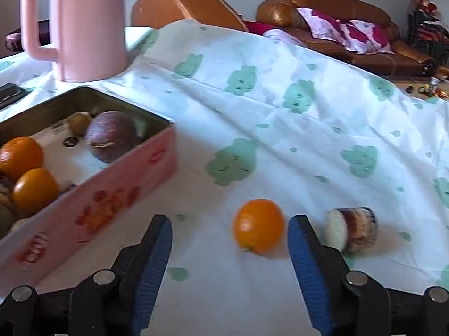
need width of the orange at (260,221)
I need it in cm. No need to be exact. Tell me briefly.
Width-wise, the orange at (260,221) comes in at 4 cm.

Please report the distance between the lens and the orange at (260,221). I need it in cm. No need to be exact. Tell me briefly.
The orange at (260,221) appears at a camera distance of 19 cm.

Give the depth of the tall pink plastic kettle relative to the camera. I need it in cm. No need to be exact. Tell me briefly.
Along the camera's viewing axis, the tall pink plastic kettle is 36 cm out.

